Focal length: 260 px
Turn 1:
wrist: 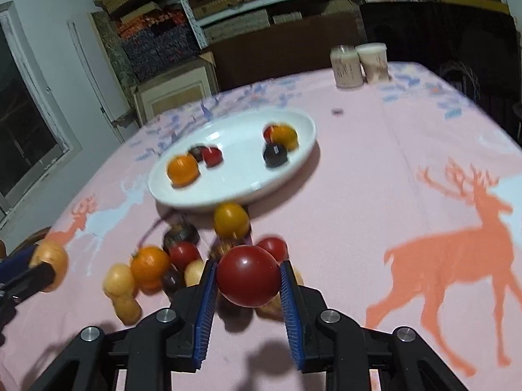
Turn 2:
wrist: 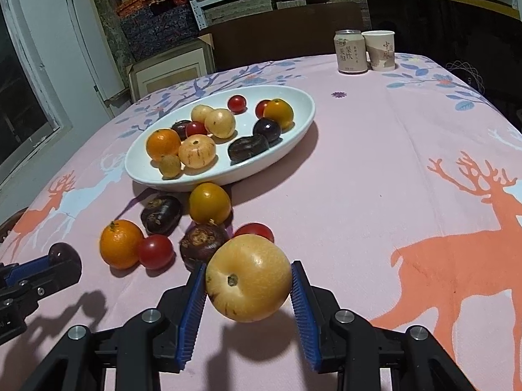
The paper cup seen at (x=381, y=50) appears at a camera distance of 398 mm.
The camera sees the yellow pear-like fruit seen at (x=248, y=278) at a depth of 104 mm.
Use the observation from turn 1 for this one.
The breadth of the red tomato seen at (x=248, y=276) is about 29 mm.
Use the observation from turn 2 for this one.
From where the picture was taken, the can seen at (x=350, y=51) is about 415 mm away.
